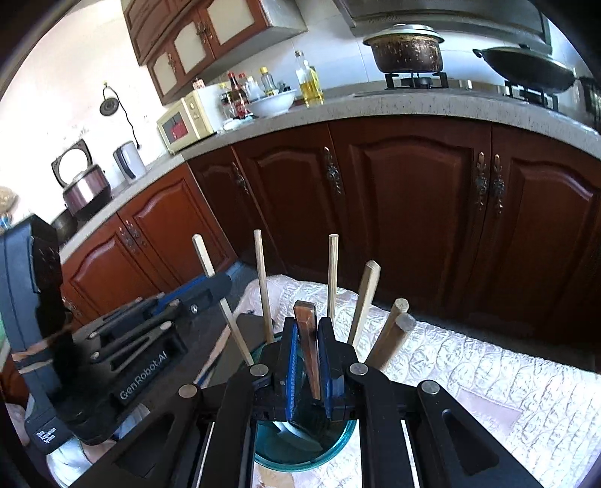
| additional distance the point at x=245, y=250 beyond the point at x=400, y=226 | 64.3 cm |
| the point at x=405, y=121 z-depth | 39.5 cm |
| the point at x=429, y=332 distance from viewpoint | 24.1 cm |
